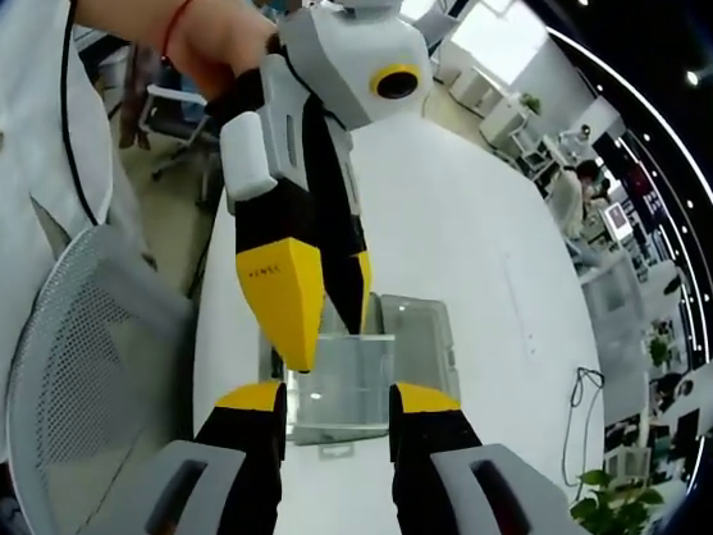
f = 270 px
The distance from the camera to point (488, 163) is 817 mm.
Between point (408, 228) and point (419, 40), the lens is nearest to point (419, 40).
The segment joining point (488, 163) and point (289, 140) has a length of 926 mm.
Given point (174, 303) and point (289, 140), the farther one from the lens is point (174, 303).
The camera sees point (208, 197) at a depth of 1076 mm.
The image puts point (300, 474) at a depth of 217 mm.
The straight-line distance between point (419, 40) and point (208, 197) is 1232 mm.
